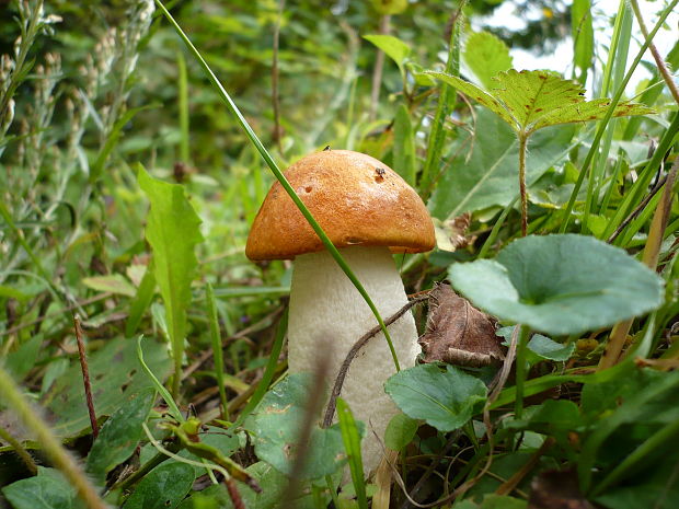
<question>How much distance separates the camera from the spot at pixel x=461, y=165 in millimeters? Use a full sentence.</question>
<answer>The estimated depth of the spot at pixel x=461, y=165 from the camera is 279 mm.</answer>
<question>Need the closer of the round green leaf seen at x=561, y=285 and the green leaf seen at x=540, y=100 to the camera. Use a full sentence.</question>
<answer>The round green leaf seen at x=561, y=285 and the green leaf seen at x=540, y=100 differ in depth, and the closer of them is the round green leaf.</answer>
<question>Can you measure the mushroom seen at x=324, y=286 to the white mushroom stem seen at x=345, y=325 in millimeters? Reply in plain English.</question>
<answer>Straight-line distance, the mushroom seen at x=324, y=286 to the white mushroom stem seen at x=345, y=325: 16 mm.</answer>
